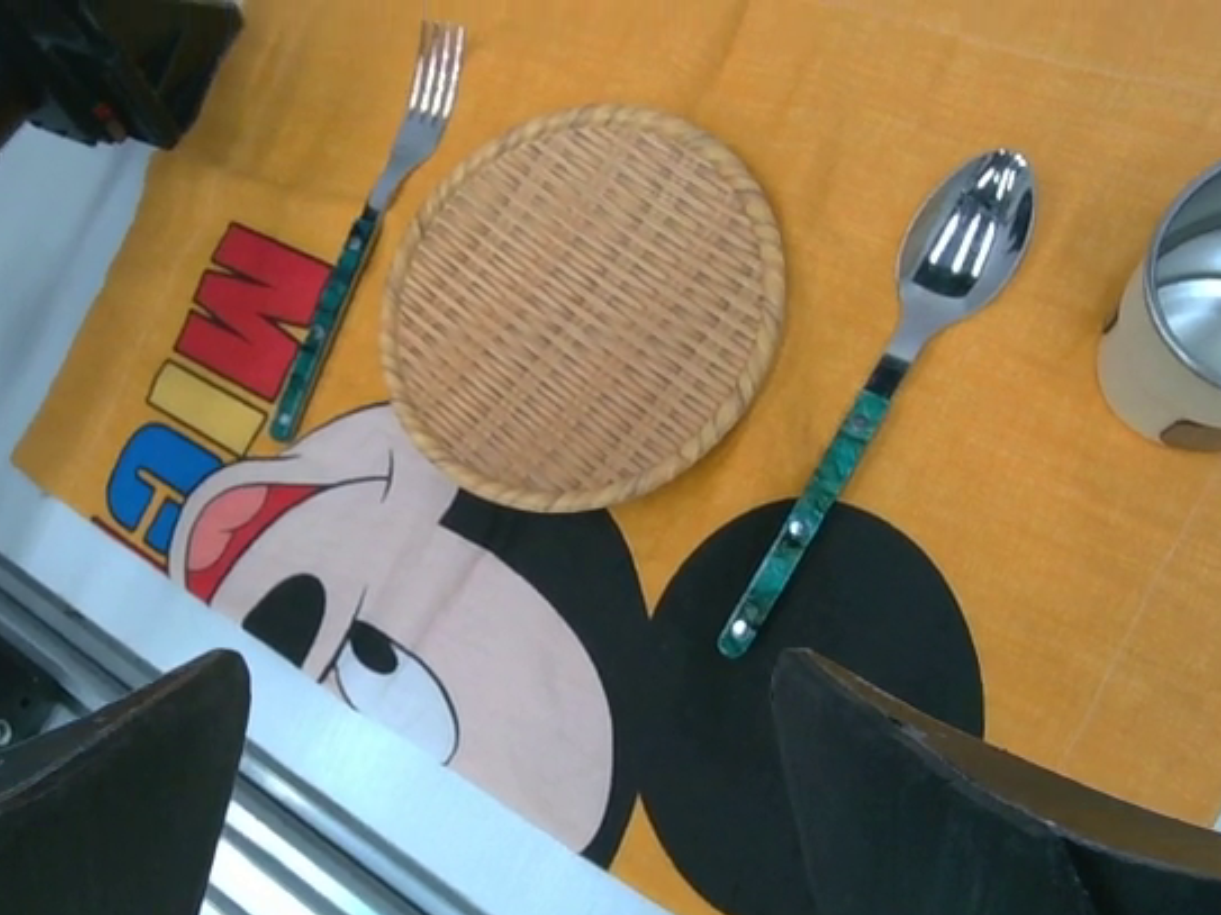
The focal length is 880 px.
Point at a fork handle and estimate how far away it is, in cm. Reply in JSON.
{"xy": [333, 302], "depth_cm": 43.3}
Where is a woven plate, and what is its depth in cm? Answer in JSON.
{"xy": [588, 286], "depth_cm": 39.5}
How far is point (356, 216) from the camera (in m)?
0.44
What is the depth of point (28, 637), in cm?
48.3
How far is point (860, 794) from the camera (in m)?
0.11
